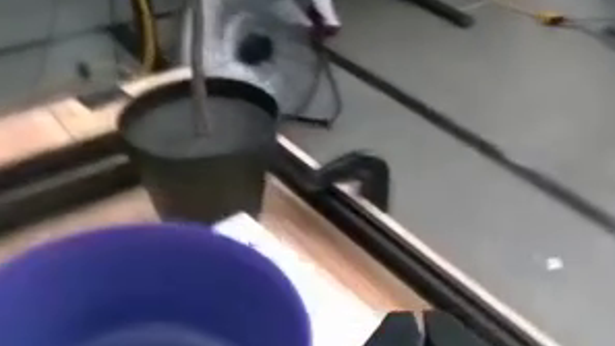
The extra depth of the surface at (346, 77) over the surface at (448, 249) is 0.89 m.
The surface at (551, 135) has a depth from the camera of 2.39 m.
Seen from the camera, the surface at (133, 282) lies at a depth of 0.26 m.
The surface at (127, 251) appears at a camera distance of 0.26 m.
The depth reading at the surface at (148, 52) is 2.77 m.
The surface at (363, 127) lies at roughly 2.42 m from the camera.
